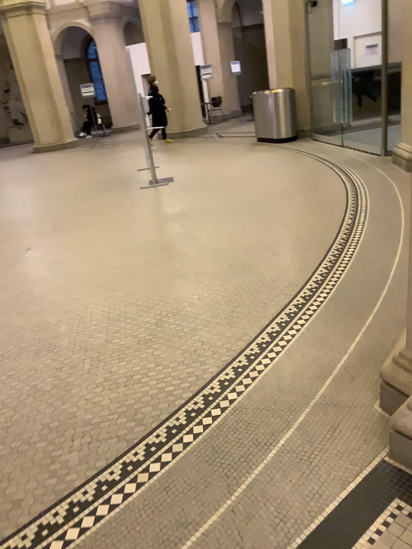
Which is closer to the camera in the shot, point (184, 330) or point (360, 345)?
point (360, 345)

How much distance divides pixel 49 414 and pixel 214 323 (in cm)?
108

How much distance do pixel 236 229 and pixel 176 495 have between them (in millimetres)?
3093

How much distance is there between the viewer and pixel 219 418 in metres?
2.02

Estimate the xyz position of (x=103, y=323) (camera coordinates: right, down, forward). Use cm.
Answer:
(-67, 36, 300)

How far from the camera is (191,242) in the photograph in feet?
14.1

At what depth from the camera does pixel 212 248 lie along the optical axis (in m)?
4.07

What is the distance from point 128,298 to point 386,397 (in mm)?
1959

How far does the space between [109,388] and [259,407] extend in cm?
79

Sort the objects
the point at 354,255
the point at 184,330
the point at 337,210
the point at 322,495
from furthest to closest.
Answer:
the point at 337,210 > the point at 354,255 > the point at 184,330 > the point at 322,495

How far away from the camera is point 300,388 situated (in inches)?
83.7

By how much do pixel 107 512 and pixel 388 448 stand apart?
1.05m

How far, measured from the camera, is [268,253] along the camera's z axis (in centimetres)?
379

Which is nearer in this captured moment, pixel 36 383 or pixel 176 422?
pixel 176 422

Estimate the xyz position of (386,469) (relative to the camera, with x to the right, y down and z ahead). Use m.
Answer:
(0.65, 0.72, 1.63)

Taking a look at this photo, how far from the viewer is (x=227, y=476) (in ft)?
5.58

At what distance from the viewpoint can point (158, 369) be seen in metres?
2.44

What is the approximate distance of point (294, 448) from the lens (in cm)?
178

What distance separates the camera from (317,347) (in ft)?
7.93

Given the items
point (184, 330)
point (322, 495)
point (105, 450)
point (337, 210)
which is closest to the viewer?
point (322, 495)

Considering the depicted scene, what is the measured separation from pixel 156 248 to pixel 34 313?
134 cm

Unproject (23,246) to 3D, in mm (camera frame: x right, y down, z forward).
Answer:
(-1963, -237, 4930)
